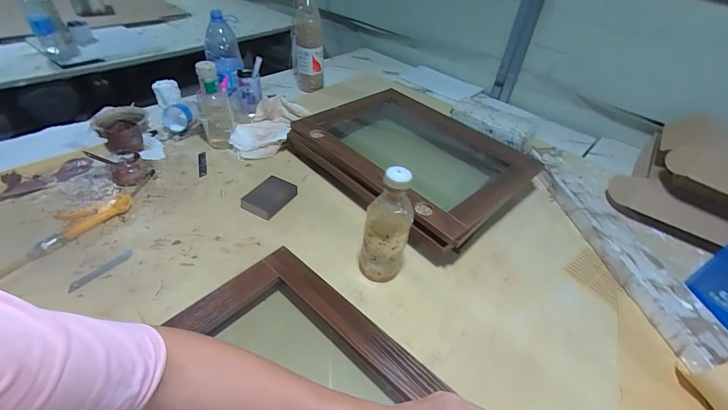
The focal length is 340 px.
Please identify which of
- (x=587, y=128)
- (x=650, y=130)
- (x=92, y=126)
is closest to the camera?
(x=92, y=126)

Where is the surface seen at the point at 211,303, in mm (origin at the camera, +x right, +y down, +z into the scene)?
(-224, 144, 498)

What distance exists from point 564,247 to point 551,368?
0.287 metres

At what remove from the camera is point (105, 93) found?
131.0 centimetres

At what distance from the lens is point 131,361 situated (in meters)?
0.265

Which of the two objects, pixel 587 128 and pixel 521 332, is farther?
pixel 587 128

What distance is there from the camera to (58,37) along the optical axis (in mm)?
1284

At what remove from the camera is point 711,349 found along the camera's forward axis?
0.511 meters

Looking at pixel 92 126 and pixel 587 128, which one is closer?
pixel 92 126

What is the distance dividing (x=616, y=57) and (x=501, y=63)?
34.9 centimetres

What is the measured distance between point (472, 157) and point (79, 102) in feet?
4.683

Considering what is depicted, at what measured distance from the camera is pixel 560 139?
1.040 meters

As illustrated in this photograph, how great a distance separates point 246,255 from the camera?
62.6cm

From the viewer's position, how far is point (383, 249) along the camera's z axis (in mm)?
540

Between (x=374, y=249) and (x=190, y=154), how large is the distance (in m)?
0.575

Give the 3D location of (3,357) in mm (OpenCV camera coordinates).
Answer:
(-208, 88, 196)

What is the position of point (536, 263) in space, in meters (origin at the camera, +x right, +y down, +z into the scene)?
(0.334, 0.114, 0.659)

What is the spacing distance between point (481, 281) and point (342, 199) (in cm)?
33.9

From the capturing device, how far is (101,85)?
51.14 inches

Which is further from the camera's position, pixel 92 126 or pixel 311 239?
pixel 92 126

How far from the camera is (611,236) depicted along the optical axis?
0.675m

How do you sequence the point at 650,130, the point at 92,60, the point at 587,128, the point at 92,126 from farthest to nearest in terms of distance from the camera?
the point at 92,60 > the point at 587,128 > the point at 650,130 > the point at 92,126

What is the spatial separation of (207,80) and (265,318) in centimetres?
54.4
